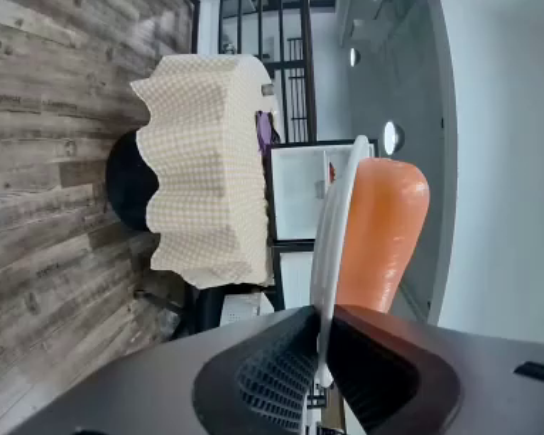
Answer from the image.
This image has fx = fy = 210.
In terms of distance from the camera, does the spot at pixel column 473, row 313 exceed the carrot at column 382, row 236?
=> Yes
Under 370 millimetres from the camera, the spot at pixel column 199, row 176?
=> No
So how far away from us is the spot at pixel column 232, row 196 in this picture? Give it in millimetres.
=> From where the picture was taken, the spot at pixel column 232, row 196 is about 538 millimetres away.
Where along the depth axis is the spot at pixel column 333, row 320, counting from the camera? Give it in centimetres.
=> Along the camera's viewing axis, the spot at pixel column 333, row 320 is 9.4 centimetres out.
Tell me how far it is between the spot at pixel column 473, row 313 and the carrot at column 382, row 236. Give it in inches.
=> The Euclidean distance from the spot at pixel column 473, row 313 to the carrot at column 382, row 236 measures 99.6 inches.
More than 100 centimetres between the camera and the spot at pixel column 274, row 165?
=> No
